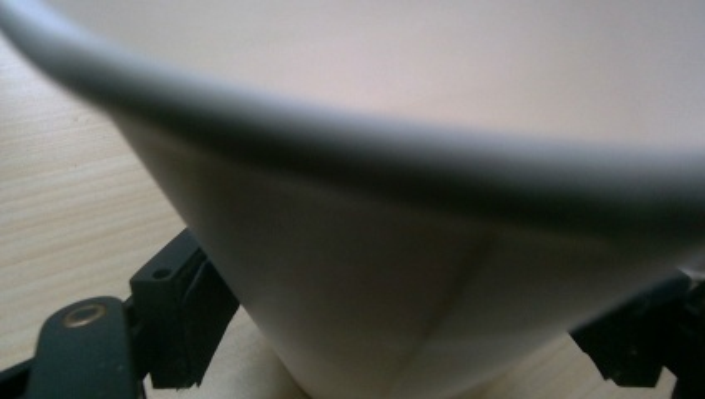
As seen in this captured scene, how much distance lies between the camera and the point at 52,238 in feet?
0.46

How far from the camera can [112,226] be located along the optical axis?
0.14m

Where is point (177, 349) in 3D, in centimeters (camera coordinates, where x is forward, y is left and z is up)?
(6.4, 3.2, -2.7)

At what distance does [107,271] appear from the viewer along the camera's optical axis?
0.13 m

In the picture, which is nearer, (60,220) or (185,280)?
(185,280)

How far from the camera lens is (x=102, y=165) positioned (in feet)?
0.55

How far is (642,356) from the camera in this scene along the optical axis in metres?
0.06

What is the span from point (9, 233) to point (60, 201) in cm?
2.0

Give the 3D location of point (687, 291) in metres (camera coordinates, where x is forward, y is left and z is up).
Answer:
(0.062, -0.058, -0.016)

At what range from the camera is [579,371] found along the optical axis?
4.50 inches

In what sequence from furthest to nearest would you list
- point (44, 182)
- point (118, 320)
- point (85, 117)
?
point (85, 117) → point (44, 182) → point (118, 320)

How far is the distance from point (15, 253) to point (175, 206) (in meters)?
0.06

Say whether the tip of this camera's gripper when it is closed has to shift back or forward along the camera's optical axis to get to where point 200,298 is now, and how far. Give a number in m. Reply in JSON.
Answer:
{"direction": "back", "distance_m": 0.045}

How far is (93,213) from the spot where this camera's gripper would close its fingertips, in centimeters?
12.3

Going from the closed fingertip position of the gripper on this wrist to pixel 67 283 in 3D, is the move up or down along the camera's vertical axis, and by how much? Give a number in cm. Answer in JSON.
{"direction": "down", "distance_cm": 2.2}

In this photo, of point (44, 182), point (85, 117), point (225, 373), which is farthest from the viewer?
point (85, 117)

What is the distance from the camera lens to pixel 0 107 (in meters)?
0.20

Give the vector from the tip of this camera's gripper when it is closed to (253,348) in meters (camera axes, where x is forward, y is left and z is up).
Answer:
(-0.002, 0.040, -0.039)

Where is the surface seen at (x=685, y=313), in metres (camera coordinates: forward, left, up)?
(0.061, -0.057, -0.019)

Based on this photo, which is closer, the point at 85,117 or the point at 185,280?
the point at 185,280

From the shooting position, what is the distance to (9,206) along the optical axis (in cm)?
14.9

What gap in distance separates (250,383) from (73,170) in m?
0.13

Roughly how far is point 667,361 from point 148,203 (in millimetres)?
171

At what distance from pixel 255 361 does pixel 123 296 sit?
2.11 inches

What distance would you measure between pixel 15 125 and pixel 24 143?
20mm

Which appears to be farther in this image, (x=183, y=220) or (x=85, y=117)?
(x=85, y=117)

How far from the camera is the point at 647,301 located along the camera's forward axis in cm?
6.2
